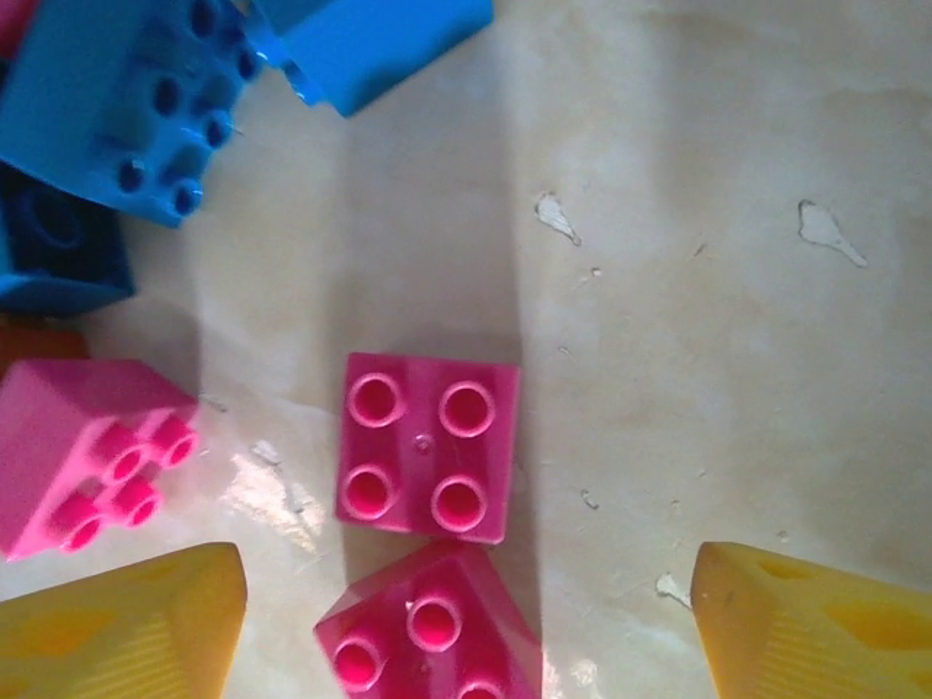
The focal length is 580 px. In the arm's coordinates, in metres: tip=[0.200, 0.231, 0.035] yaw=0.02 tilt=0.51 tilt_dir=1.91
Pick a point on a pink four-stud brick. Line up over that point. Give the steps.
Pink four-stud brick: pixel (427, 466)
Spot straight below the gripper: (477, 557)
Gap right in the picture ≈ -0.008 m
Gap up in the picture ≈ 0.016 m
Picture right, in the arm's axes = (cos(yaw), sin(yaw)) = (cos(0.02), sin(0.02)) = (1.000, 0.020)
Picture up, in the arm's axes = (-sin(yaw), cos(yaw)) = (-0.020, 1.000)
Move = gap right × picture right + gap up × picture up = -0.008 × (1.000, 0.020) + 0.016 × (-0.020, 1.000) = (-0.008, 0.016) m
Target = tip + move = (0.200, 0.231) + (-0.008, 0.016) = (0.192, 0.247) m
Distance to move = √((-0.008)² + 0.016²) = 0.018 m
Already lined up (within 0.02 m)? 0.018 < 0.02, so yes
